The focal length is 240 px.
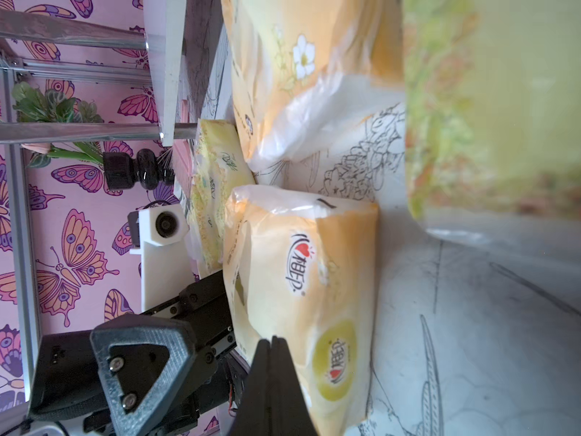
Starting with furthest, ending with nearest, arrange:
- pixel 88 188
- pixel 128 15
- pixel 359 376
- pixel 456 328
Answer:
pixel 88 188 → pixel 128 15 → pixel 359 376 → pixel 456 328

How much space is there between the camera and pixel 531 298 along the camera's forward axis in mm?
81

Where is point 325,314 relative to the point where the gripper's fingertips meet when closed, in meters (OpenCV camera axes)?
(0.021, -0.011, 0.009)

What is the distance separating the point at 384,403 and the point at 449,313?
0.07m

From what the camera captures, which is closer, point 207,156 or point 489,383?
point 489,383

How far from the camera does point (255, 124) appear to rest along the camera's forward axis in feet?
0.41

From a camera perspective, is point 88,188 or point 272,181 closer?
point 272,181

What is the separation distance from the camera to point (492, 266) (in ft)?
0.29

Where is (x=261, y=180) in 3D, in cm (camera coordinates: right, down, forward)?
(-2.9, -3.4, 23.2)

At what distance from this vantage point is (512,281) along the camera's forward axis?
84mm

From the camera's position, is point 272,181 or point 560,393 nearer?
point 560,393

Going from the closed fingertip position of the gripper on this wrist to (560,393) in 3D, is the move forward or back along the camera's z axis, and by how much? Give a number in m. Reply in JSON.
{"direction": "back", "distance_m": 0.017}

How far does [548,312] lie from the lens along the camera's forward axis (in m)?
0.08

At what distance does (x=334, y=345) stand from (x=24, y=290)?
777mm

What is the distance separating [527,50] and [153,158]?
2.312ft

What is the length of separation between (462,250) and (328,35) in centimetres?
8.4

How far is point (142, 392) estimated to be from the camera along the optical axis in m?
0.14

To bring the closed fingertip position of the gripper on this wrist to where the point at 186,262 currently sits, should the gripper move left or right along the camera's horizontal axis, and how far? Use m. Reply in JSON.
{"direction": "left", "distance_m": 0.082}

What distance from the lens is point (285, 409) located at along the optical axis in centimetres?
6.3

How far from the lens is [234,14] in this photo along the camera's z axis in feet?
0.39

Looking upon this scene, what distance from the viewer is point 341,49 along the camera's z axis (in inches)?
2.94

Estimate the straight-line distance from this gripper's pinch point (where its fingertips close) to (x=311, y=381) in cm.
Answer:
2.7

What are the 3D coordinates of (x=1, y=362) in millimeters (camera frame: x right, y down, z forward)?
(-662, 308, 511)

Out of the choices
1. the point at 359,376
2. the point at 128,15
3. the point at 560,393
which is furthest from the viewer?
the point at 128,15

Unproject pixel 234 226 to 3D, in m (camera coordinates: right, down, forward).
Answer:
(-0.035, 0.005, 0.150)

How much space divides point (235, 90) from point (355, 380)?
0.16 meters

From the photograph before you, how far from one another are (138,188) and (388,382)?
0.78m
